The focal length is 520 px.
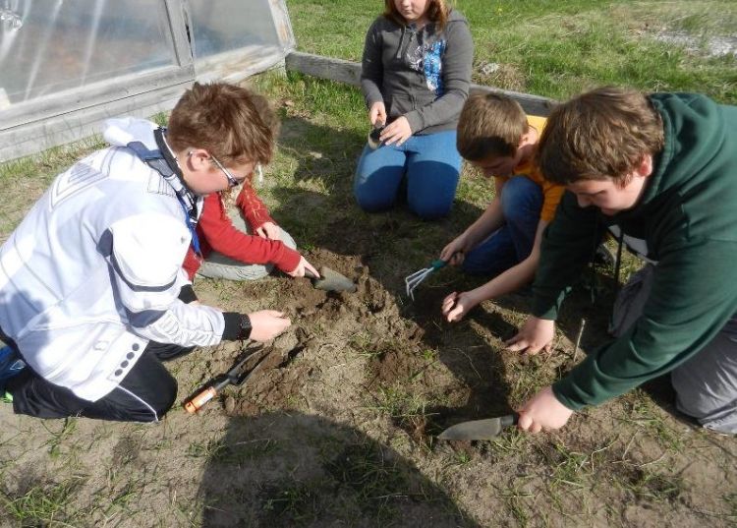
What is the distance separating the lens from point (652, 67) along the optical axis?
4809 millimetres

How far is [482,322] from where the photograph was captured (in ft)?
9.28

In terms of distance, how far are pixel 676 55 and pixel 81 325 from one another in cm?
550

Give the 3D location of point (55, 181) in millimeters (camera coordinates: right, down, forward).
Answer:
(-1213, -320, 2004)

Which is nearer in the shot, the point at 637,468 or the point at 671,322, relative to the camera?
the point at 671,322

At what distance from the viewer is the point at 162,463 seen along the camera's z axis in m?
2.26

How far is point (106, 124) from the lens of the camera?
82.0 inches

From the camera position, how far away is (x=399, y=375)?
8.50 ft

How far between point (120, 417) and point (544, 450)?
1.91 m

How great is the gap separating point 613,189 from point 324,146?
10.8ft

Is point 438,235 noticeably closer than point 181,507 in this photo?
No

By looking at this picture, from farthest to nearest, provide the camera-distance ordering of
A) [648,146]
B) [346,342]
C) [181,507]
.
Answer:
[346,342] > [181,507] > [648,146]

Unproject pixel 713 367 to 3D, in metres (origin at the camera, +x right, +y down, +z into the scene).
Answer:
(1.45, 0.43, 2.18)

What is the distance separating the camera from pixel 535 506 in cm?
206

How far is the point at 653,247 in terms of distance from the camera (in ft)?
6.25

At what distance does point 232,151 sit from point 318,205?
6.61 feet

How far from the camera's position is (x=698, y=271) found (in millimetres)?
1621

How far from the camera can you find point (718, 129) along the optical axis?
1.62 metres

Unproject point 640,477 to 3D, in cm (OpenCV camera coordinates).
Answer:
(113, 88, 214)

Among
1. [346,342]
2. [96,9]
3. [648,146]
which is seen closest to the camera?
[648,146]

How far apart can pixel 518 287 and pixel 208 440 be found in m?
1.70

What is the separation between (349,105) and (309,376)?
3.26 m
